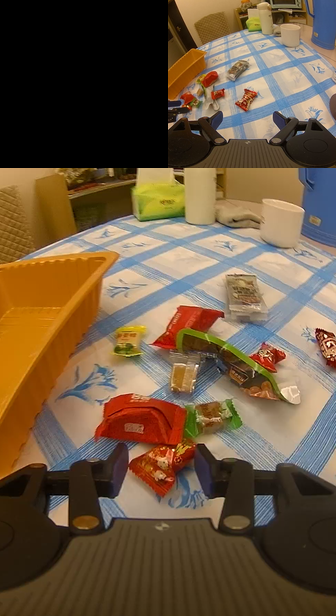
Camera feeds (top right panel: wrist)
<question>How far back from pixel column 199, row 114 is pixel column 258, row 70 along the optical axis in cm? Just the number.</question>
<answer>6.6</answer>
<question>Pick the nearer of pixel column 234, row 117 and the white cup located at column 290, row 35.</question>
<answer>pixel column 234, row 117</answer>
<question>am i right that pixel column 303, row 53 is further from camera than pixel column 210, row 60
True or false?</question>
<answer>False</answer>
